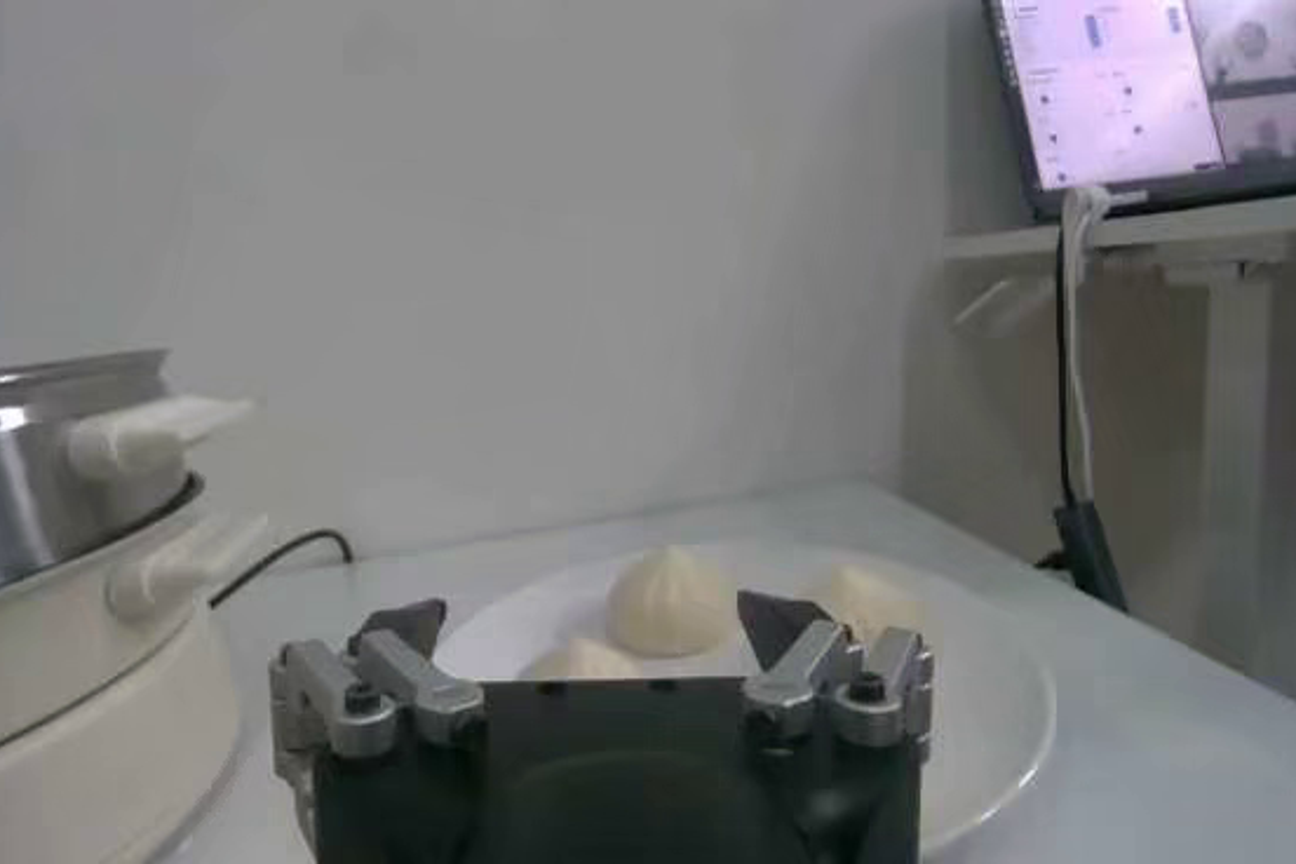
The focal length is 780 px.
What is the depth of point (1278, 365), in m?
0.54
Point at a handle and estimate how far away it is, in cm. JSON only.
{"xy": [127, 442], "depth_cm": 31.2}
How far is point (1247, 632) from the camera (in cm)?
58.5
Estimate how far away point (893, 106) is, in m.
0.69
